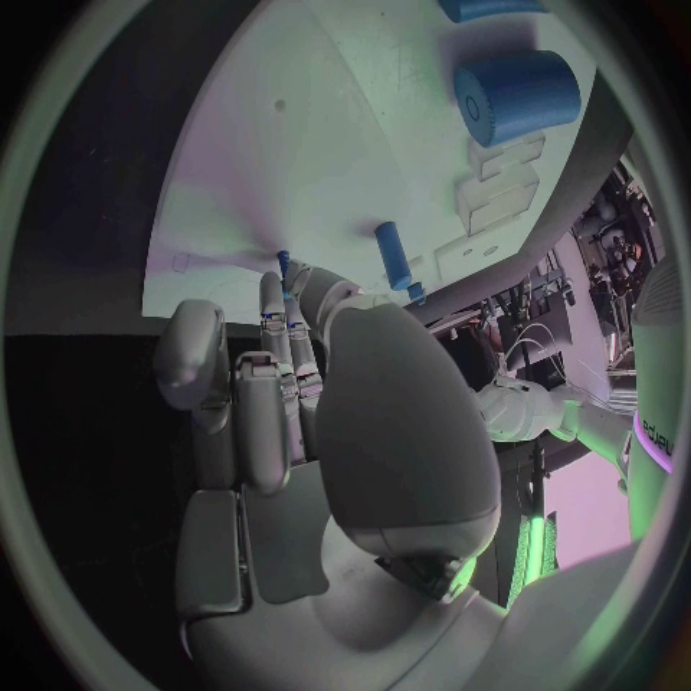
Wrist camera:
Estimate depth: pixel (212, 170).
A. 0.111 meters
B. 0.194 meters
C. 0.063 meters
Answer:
C
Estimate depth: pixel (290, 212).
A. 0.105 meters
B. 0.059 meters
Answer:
A
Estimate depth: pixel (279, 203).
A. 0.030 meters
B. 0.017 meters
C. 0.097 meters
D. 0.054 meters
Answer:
C
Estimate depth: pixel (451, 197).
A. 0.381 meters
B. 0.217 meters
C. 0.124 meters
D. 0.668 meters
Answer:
C
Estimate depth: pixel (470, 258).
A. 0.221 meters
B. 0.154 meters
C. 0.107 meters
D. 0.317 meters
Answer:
A
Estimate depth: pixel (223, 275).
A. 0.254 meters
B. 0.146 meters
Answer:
B
